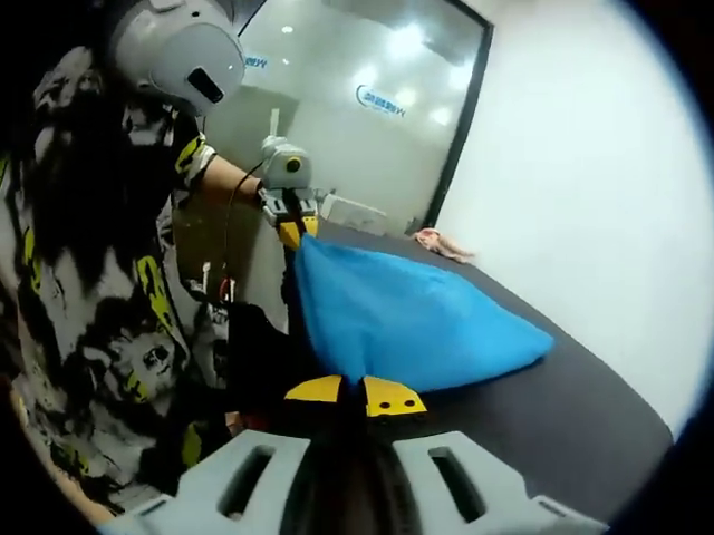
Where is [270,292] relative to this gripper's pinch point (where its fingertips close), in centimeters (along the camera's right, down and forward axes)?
(-44.1, 7.3, 100.1)

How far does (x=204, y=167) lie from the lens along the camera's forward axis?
1.232 ft

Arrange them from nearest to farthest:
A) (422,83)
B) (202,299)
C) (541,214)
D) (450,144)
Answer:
(202,299) → (541,214) → (422,83) → (450,144)

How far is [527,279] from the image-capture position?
0.609 metres

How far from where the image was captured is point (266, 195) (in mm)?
329

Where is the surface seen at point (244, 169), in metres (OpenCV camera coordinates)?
(-0.461, -0.405, 0.842)

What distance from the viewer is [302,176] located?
347 mm

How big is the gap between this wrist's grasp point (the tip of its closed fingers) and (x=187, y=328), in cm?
23.8

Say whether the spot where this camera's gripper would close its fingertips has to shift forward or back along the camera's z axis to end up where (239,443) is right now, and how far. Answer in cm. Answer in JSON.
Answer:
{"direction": "back", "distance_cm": 7.9}

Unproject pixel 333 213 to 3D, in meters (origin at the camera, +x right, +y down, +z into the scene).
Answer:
(-0.059, -0.139, 0.597)

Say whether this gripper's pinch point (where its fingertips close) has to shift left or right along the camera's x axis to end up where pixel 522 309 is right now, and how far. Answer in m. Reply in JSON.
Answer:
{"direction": "right", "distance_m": 0.405}

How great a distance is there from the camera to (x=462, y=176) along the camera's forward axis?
97.6 cm

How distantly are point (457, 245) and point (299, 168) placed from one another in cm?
61.3

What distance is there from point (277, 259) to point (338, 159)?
1.754ft

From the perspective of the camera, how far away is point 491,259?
76.7 centimetres

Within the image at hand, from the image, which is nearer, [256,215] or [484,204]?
[484,204]

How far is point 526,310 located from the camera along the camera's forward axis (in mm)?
476

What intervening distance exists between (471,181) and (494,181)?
14.3cm

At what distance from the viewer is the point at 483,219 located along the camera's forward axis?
83.0 centimetres

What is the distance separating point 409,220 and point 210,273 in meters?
0.991

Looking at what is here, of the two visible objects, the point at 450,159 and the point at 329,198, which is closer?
the point at 329,198

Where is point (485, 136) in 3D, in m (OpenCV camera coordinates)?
(0.597, -0.601, 0.839)

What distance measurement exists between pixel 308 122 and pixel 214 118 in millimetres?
408

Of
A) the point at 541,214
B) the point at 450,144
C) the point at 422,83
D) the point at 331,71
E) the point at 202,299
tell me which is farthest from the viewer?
the point at 450,144

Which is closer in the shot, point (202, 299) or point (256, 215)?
point (202, 299)

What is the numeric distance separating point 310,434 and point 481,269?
0.895m

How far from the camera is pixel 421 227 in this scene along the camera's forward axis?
1173 mm
